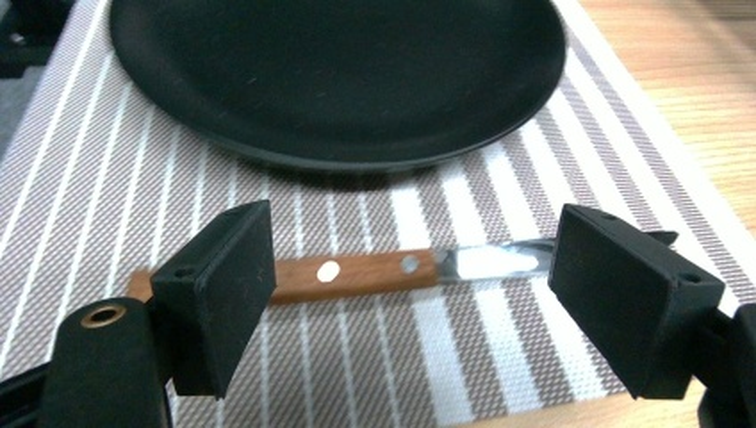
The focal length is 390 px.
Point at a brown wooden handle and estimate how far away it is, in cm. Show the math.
Location: (312, 279)
Opposite edges: (350, 258), (354, 295)
Size in pixels = sqrt((354 - 350)**2 + (295 - 258)**2) = 37 px
Real size ~ 1.2 cm
Distance = focal length * real size / size in pixels = 390 * 1.2 / 37 = 12.6 cm
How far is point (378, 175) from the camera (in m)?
0.166
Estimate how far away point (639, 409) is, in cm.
12.3
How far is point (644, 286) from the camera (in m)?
0.071
